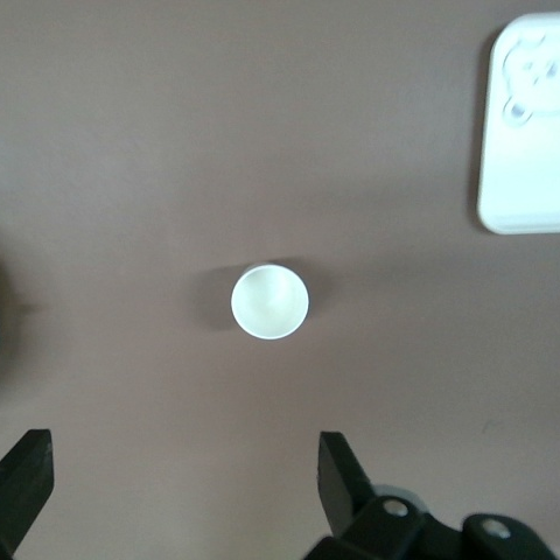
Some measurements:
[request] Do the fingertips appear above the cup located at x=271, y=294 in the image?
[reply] No.
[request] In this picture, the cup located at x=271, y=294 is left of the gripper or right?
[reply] Right, no doubt.
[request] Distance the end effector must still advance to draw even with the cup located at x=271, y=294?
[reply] The cup located at x=271, y=294: 35.7 cm.
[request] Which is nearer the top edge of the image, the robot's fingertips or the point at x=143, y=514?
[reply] The robot's fingertips are closer to the top edge than the point at x=143, y=514.
